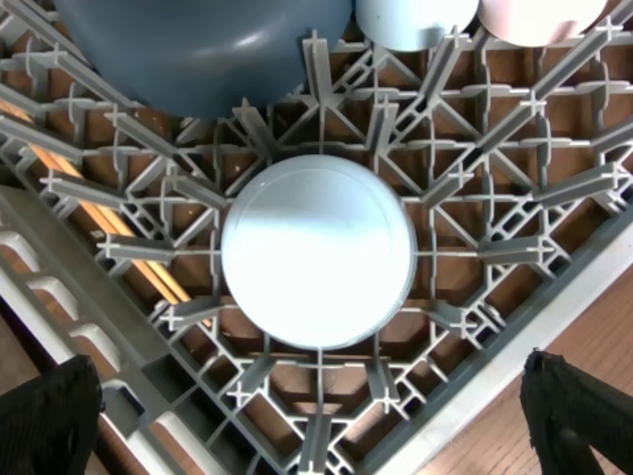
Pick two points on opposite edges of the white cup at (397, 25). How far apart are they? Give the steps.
Actual size ≈ 6.4 cm
Opposite edges: (359, 25), (467, 25)
Size in pixels = 467 - 359 = 108 px
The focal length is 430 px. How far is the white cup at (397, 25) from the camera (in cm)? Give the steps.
Depth = focal length × actual size / size in pixels = 430 × 6.4 / 108 = 25.5 cm
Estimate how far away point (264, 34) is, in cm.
22.9
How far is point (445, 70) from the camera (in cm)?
24.6
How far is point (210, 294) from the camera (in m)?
0.313
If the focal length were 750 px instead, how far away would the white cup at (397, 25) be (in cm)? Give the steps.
Depth = focal length × actual size / size in pixels = 750 × 6.4 / 108 = 44.4 cm
